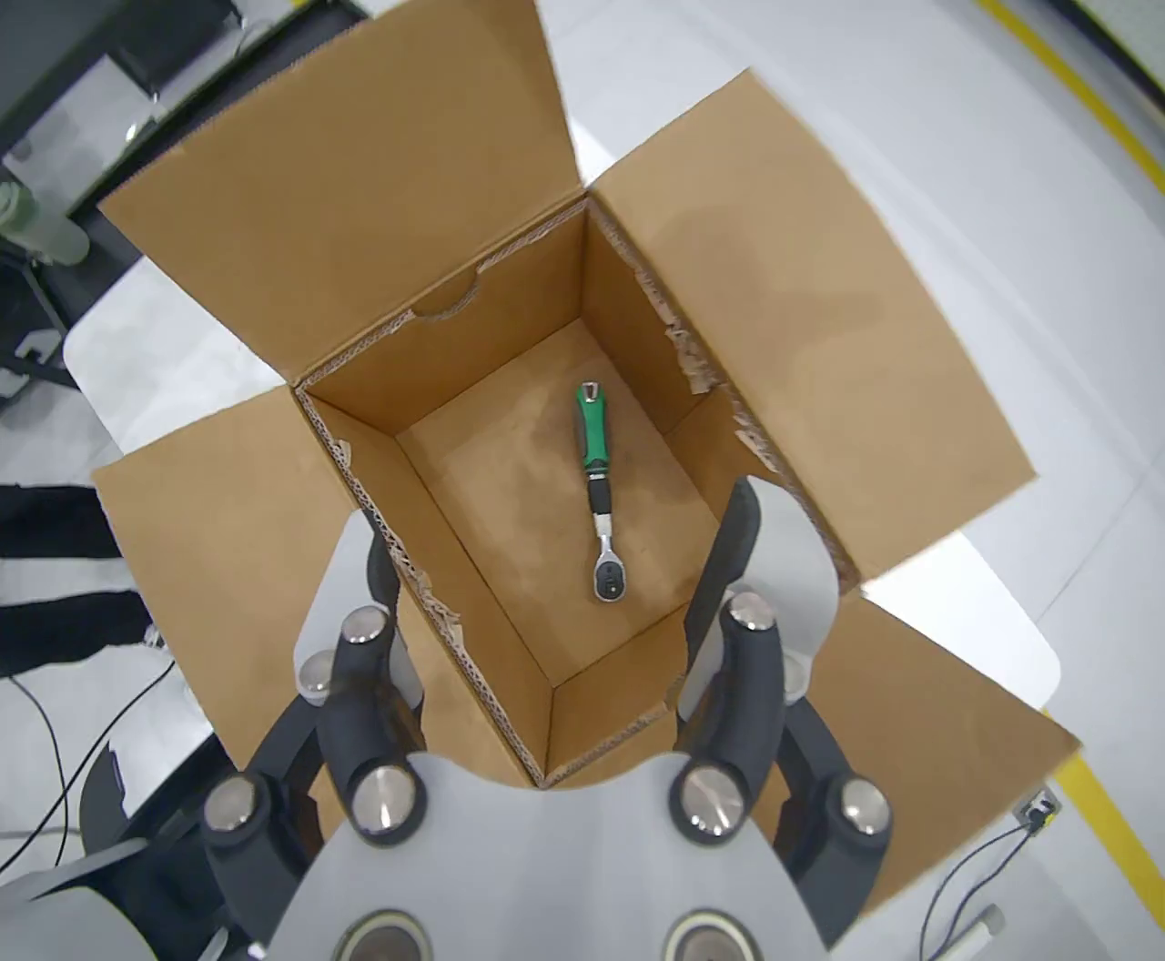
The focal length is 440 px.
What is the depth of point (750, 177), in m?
0.261
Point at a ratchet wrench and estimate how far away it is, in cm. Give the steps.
Position in the image: (598, 491)
Endpoints: (591, 382), (611, 602)
Span in the image = √((611 - 591)² + (602 - 382)²) = 221 px
Real span ≈ 20.4 cm
Depth = focal length · real span / span in the image = 440 · 20.4 / 221 = 40.6 cm
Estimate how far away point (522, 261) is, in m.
0.315
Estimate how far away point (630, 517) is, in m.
0.424
